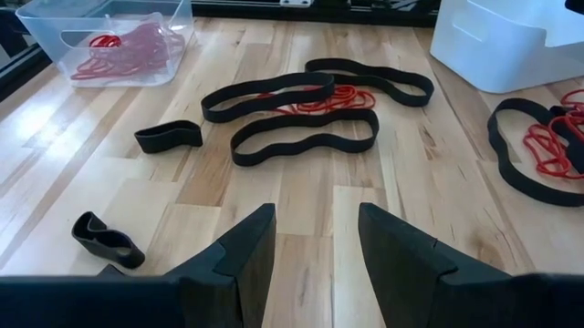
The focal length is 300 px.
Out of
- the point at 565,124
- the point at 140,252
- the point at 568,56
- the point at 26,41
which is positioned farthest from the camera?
the point at 26,41

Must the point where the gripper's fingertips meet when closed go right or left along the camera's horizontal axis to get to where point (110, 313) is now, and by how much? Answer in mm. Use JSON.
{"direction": "left", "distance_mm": 32}

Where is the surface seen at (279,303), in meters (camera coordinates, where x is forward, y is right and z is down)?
(0.184, -0.009, 0.086)

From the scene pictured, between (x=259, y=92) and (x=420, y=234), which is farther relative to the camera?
(x=259, y=92)

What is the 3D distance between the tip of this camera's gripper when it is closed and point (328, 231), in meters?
0.115

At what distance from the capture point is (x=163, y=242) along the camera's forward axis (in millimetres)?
211

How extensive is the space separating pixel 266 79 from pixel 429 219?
0.722 feet

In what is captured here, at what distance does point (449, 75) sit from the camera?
376mm

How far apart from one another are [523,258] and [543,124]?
180 mm

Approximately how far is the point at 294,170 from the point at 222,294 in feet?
0.699

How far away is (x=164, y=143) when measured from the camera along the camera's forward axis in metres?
0.267

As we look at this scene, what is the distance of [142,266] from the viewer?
0.198 m

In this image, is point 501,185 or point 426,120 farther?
point 426,120

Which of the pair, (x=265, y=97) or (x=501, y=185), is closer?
(x=501, y=185)

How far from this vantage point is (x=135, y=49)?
314 mm

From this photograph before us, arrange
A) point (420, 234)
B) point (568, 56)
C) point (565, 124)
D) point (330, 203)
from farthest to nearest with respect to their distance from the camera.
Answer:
point (568, 56) > point (565, 124) > point (330, 203) > point (420, 234)

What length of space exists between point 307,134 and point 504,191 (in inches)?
7.01

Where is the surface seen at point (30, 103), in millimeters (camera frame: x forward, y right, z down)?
(320, -288, -69)

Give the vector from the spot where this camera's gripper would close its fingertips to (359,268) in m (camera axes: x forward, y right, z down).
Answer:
(0.091, 0.035, 0.050)

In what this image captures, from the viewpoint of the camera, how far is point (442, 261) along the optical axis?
64 millimetres

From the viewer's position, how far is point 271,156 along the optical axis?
0.883 ft

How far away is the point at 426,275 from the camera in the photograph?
0.063 metres

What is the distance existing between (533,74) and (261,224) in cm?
39.7

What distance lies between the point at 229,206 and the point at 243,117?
0.111 meters

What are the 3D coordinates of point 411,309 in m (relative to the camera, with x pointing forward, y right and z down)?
(0.069, 0.028, 0.034)

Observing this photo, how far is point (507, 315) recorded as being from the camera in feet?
0.140

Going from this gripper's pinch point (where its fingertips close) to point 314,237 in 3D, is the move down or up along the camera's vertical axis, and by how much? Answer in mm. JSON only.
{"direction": "down", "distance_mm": 33}
